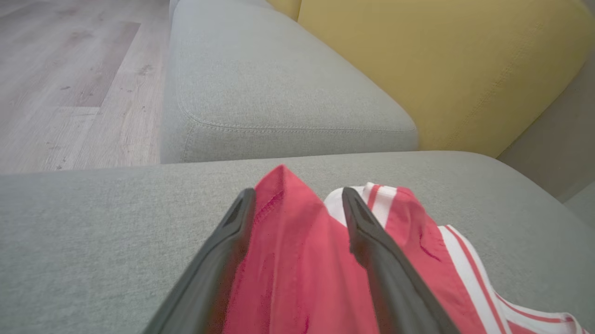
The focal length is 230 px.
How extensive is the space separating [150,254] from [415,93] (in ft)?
2.199

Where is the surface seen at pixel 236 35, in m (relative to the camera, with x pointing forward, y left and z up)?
(0.602, 0.166, 0.385)

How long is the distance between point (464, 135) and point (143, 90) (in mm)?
1175

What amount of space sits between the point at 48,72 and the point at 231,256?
1364 millimetres

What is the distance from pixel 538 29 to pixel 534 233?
16.36 inches

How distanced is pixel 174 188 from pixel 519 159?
2.916 feet

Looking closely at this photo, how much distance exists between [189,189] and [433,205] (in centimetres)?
26.1

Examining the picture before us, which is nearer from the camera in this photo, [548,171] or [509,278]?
[509,278]

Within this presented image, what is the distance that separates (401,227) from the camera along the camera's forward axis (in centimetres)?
12.9

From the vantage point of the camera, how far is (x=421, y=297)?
0.059 metres

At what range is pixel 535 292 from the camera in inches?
8.08

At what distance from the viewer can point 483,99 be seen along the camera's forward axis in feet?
1.608

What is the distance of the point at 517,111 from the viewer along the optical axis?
1.743 feet

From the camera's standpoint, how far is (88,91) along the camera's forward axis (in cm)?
84.7

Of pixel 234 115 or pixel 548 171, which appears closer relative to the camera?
pixel 234 115

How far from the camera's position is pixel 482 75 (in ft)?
1.557

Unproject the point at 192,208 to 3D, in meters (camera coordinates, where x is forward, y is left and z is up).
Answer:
(0.181, 0.085, -0.025)

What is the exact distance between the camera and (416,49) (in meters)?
0.595

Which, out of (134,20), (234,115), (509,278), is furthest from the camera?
(134,20)

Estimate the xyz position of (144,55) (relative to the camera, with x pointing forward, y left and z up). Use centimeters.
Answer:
(119.0, 82.8, 66.2)

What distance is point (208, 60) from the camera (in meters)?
0.459

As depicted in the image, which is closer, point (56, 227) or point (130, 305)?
point (130, 305)

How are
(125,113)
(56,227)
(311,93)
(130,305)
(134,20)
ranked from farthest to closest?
(134,20) > (125,113) > (311,93) > (56,227) > (130,305)
